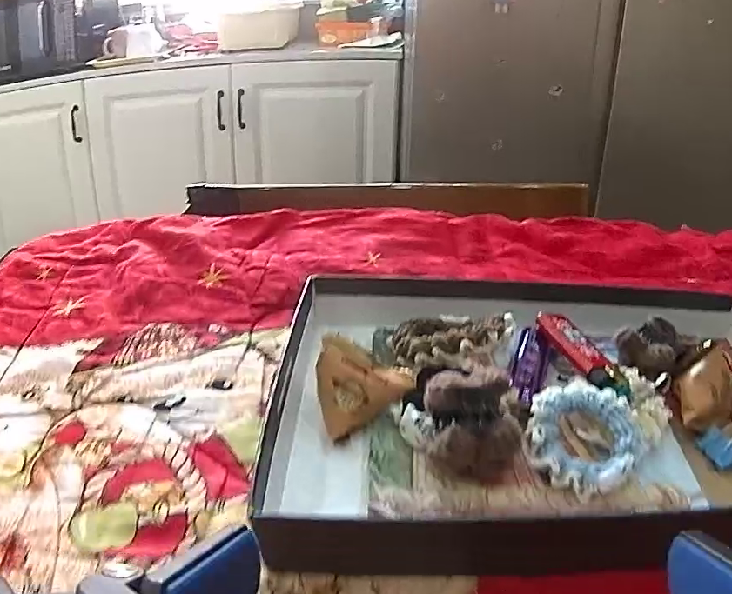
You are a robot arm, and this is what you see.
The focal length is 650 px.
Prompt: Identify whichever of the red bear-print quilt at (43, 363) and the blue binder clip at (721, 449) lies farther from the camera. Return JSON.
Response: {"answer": "red bear-print quilt"}

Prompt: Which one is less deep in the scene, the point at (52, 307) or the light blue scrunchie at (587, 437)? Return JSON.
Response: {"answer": "light blue scrunchie at (587, 437)"}

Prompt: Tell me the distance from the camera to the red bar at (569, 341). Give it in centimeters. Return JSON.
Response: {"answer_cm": 38}

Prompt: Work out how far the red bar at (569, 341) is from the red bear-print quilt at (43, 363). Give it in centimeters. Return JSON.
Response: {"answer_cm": 36}

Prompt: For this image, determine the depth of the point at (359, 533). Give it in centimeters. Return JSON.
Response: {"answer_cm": 26}

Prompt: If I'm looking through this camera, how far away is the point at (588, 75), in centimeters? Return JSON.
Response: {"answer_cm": 131}

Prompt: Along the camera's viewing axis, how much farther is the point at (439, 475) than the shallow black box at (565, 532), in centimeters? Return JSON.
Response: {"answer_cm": 7}

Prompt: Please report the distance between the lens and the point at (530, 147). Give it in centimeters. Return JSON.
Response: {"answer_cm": 139}

